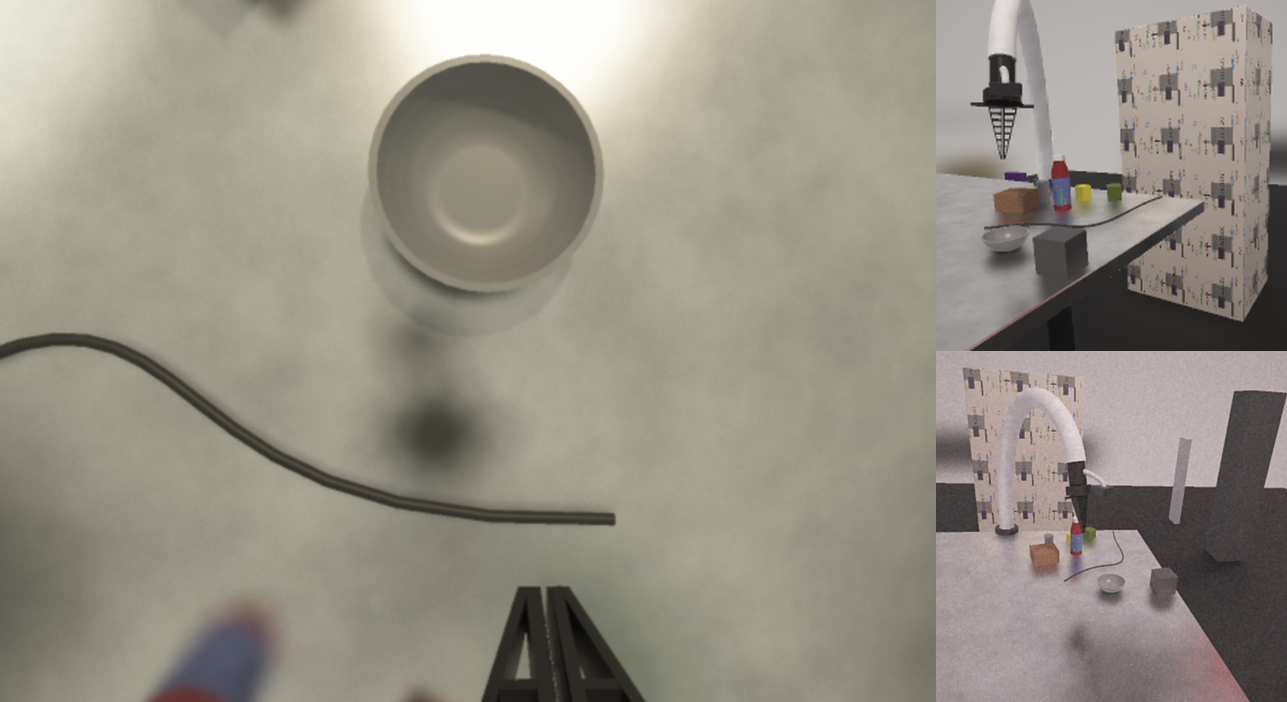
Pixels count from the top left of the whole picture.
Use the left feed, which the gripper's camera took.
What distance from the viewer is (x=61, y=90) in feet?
0.837

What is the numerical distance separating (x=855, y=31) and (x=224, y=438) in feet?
0.988

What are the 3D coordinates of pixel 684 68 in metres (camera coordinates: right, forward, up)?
(0.087, 0.271, 0.113)

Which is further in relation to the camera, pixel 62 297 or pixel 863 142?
pixel 863 142

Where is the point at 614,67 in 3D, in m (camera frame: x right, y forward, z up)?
(0.059, 0.269, 0.113)

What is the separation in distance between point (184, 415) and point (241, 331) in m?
0.039

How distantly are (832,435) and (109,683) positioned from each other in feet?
0.996

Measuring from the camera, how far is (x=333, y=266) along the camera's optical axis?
263 mm

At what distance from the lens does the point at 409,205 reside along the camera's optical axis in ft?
0.840

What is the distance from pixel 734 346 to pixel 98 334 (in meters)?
0.250

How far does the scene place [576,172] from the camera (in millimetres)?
253

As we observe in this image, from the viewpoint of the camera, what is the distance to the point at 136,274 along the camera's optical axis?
0.847ft

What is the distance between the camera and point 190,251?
10.21 inches

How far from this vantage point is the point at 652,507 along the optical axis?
27.4 cm

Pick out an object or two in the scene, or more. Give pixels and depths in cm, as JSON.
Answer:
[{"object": "bowl", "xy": [485, 172], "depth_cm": 26.3}]

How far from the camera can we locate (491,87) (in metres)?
0.250
